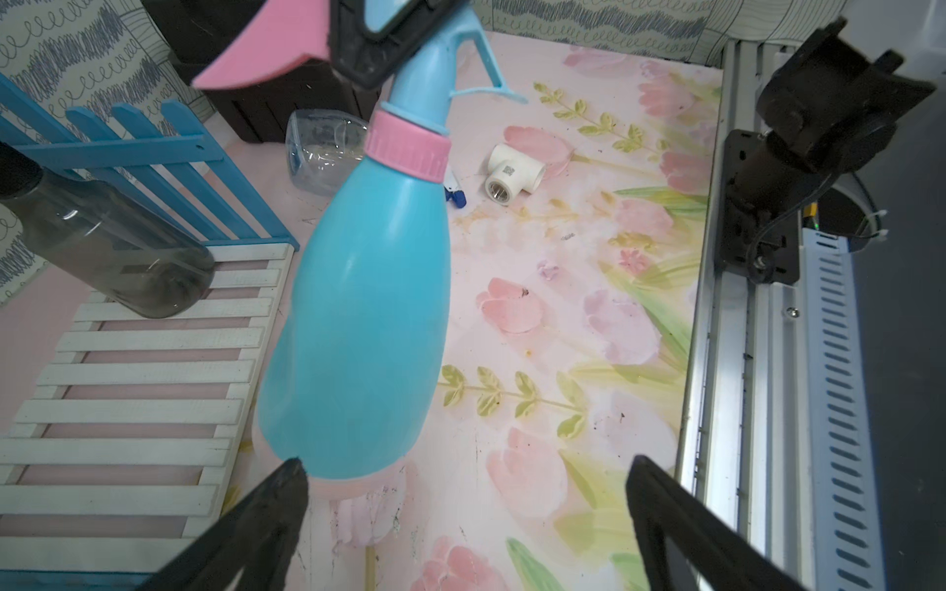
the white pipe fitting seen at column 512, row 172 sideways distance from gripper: 5.1 centimetres right
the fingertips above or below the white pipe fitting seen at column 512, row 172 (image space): below
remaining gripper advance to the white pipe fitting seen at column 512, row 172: 32.4 centimetres
